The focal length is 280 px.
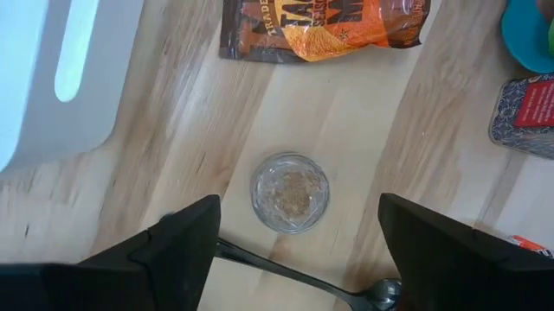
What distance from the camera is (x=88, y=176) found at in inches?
6.96

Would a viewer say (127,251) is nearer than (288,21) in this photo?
Yes

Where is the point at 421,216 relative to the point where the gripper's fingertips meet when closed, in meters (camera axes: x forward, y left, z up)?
(-0.026, -0.032, 0.002)

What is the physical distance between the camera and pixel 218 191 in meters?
0.19

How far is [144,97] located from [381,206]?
0.502 feet

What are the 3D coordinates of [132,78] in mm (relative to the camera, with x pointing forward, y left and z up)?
(175, 92, 50)

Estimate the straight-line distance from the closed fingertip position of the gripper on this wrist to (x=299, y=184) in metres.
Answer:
0.03

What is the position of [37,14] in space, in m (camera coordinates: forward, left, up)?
(0.095, 0.083, 0.050)

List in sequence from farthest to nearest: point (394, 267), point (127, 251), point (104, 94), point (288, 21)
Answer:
1. point (394, 267)
2. point (288, 21)
3. point (104, 94)
4. point (127, 251)

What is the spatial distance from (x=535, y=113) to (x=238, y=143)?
0.18 metres

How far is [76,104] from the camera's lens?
0.429ft

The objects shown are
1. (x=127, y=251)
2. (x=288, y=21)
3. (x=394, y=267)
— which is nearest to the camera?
(x=127, y=251)

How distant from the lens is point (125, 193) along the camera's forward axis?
0.590 feet

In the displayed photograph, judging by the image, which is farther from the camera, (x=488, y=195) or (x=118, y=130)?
(x=488, y=195)

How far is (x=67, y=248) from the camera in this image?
179 millimetres

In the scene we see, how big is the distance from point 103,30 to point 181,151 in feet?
0.25

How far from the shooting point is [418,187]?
19.9cm

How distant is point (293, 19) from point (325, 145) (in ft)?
0.27

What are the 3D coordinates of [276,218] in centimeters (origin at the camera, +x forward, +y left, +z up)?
(13.5, 0.1, -2.9)

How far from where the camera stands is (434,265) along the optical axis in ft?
0.25

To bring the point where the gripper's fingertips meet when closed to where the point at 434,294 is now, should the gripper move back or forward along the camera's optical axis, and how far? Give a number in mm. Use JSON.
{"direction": "back", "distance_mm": 33}

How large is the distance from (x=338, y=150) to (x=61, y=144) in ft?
0.51

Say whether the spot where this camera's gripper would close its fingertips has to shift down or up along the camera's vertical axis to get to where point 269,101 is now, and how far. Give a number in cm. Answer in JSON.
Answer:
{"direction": "up", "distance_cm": 5.6}

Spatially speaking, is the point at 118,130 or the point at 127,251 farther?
the point at 118,130

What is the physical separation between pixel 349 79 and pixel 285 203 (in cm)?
10.1

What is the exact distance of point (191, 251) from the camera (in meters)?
0.08

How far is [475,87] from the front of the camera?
195mm
